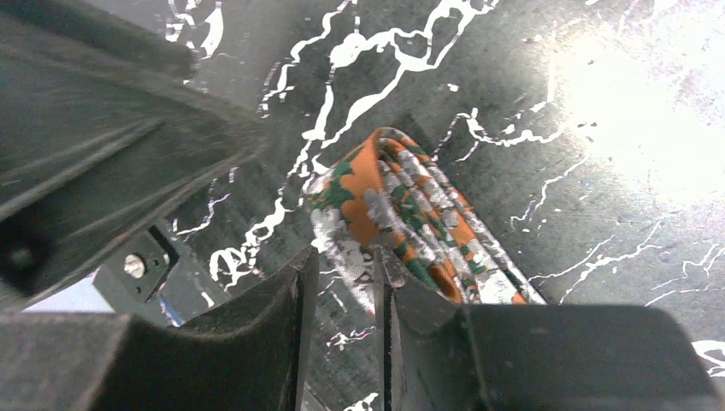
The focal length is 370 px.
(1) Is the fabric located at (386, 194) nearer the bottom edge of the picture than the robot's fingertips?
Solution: no
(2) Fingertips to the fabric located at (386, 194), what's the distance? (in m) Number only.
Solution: 0.029
